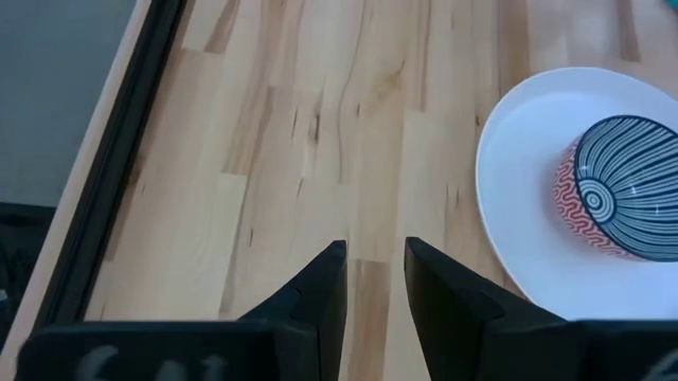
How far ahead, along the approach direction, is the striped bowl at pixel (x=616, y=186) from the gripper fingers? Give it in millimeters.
Close to 205 mm.
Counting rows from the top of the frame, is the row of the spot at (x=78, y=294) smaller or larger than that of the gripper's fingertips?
The row number is larger for the spot at (x=78, y=294).
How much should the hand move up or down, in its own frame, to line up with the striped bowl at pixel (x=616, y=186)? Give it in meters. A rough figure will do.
It's 0.05 m down in the gripper's frame.
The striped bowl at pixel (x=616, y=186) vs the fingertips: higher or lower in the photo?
In the photo, the striped bowl at pixel (x=616, y=186) appears higher than the fingertips.
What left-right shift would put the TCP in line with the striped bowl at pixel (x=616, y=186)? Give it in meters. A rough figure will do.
From here, 0.24 m to the right.
